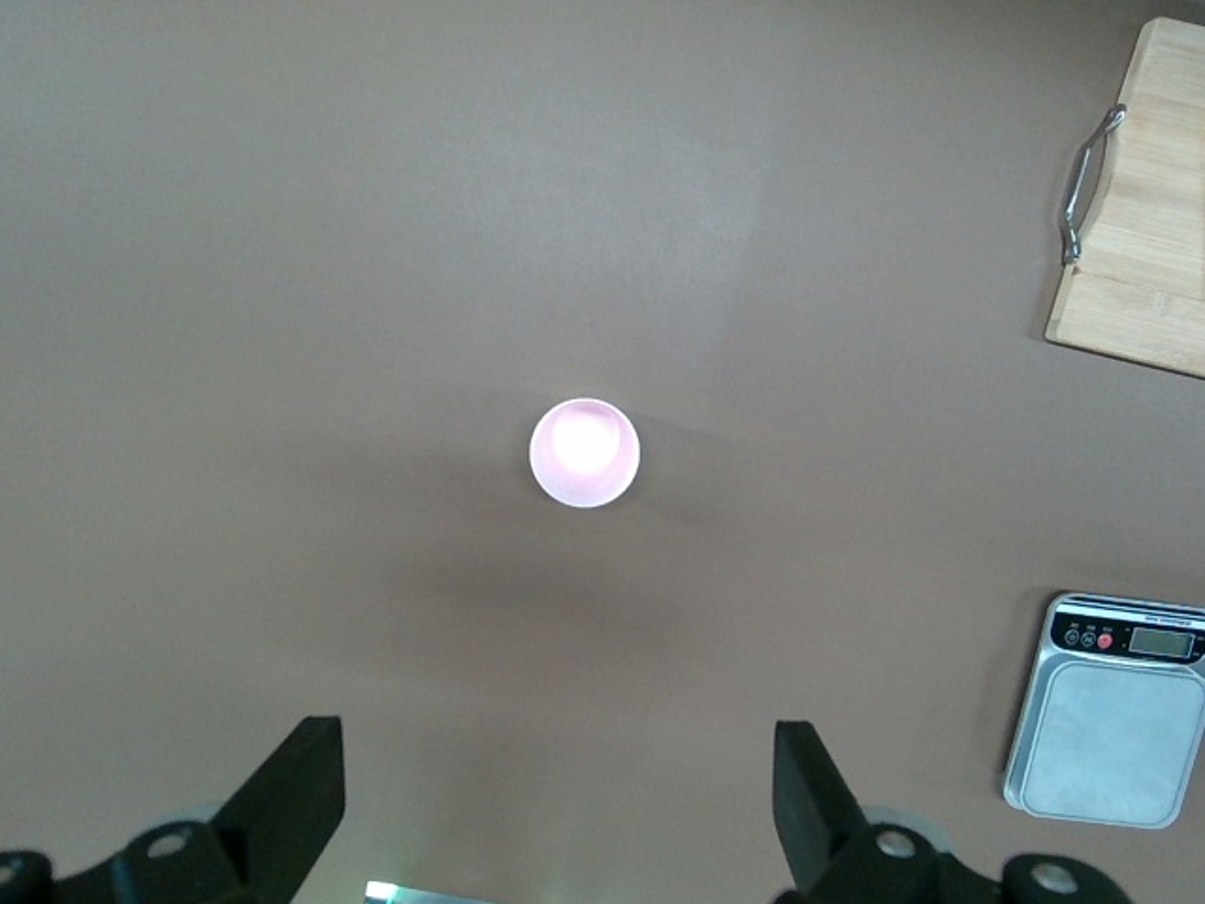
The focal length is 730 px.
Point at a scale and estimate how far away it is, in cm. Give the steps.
Position in the image: (1106, 742)
Edges: (1094, 822), (1126, 600)
Size in the image = √((1126 - 1094)² + (822 - 600)²) = 224 px
Real size ≈ 20.0 cm
Depth = focal length · real size / size in the image = 730 · 20.0 / 224 = 65.2 cm
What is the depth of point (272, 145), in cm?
53.0
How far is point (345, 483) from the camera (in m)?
0.580
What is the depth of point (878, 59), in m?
0.534
